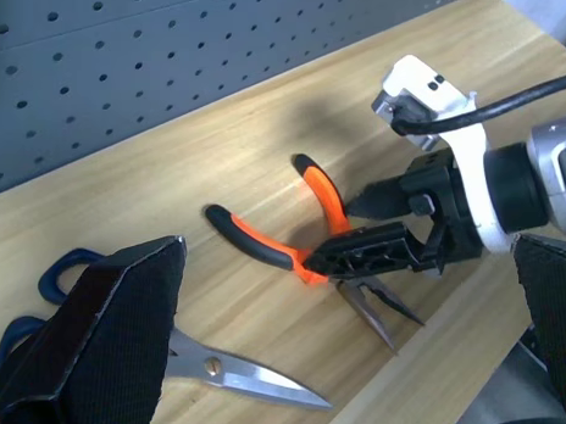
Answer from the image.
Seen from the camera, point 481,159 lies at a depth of 24.0 cm.
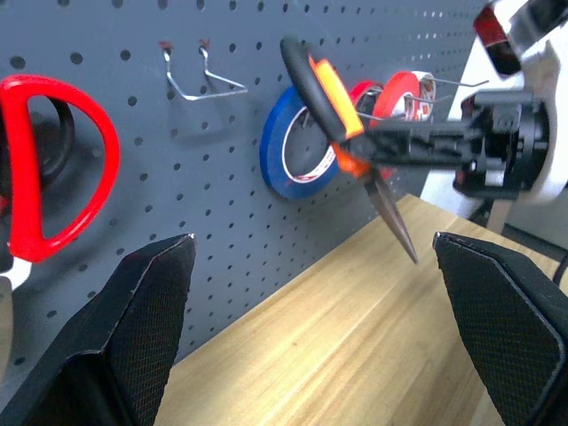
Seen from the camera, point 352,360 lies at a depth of 36.0 cm.
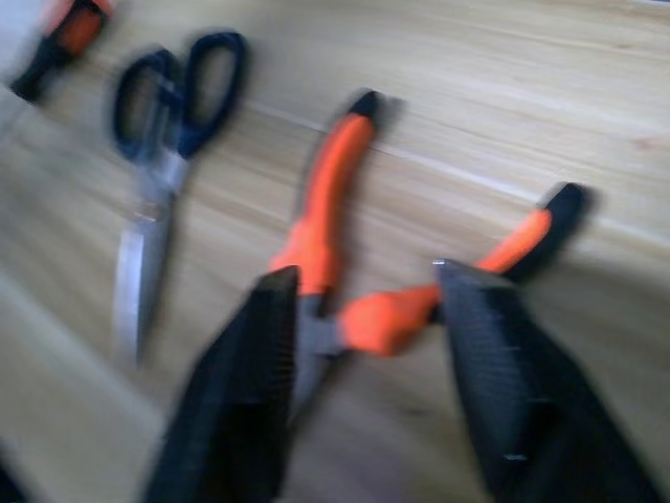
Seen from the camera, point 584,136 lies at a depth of 14.5 cm.
